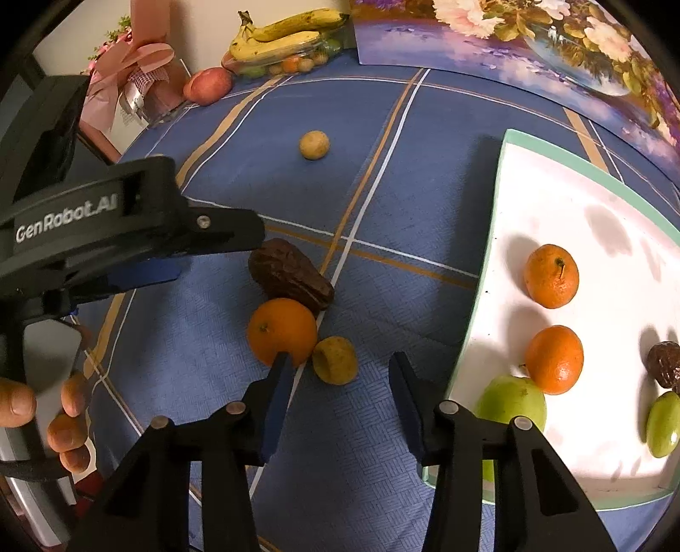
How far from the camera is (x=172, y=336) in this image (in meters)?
0.174

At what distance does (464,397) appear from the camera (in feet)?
0.385

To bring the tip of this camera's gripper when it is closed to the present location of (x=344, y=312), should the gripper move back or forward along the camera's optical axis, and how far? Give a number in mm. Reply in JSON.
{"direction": "forward", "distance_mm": 22}

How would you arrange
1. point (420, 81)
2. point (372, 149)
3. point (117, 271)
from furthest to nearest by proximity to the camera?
point (420, 81) → point (372, 149) → point (117, 271)

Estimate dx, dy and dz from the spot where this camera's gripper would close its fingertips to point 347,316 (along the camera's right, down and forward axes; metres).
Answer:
(0.004, -0.022, 0.021)

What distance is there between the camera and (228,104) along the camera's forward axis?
303 millimetres

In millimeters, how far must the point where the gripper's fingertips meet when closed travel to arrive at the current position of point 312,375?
24

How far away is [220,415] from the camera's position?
70mm

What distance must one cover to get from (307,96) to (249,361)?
0.297 meters

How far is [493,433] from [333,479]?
0.315ft

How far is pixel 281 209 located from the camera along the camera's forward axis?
18.9cm

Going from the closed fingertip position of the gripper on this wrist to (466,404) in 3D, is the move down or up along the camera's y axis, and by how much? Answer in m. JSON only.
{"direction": "down", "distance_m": 0.023}

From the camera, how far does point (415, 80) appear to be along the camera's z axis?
0.223 metres

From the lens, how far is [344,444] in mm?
125

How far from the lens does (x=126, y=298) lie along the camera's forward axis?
206 millimetres

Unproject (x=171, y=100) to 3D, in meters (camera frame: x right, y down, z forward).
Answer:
(-0.346, -0.396, 0.345)

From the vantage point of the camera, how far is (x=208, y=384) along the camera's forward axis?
0.154m

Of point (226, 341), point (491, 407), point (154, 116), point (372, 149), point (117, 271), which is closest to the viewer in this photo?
point (491, 407)

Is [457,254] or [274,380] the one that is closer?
[274,380]

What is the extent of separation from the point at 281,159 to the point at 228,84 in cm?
30.1

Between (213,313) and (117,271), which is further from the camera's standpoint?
(213,313)

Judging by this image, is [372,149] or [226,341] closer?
[226,341]

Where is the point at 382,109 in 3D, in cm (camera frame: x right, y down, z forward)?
(4.3, -17.9, 20.8)

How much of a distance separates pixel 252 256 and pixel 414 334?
102 millimetres

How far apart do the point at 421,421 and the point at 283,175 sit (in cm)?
20.5

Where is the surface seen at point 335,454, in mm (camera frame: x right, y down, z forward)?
(-2, 90, 124)

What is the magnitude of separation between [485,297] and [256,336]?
12.7 cm
